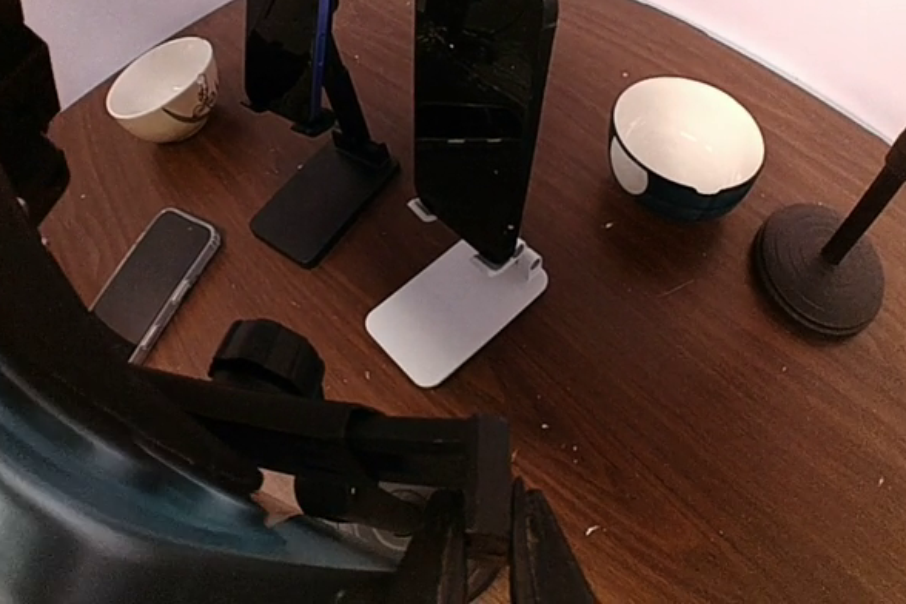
Which image half, left or right, should the arm drop a lid in so it shares a side with the part of the black stand seen at (817,268)?
(A) right (B) left
=> (A) right
If the camera pans right, will the black stand seen at (817,268) drift toward the middle of the frame?
(A) no (B) yes
=> (B) yes
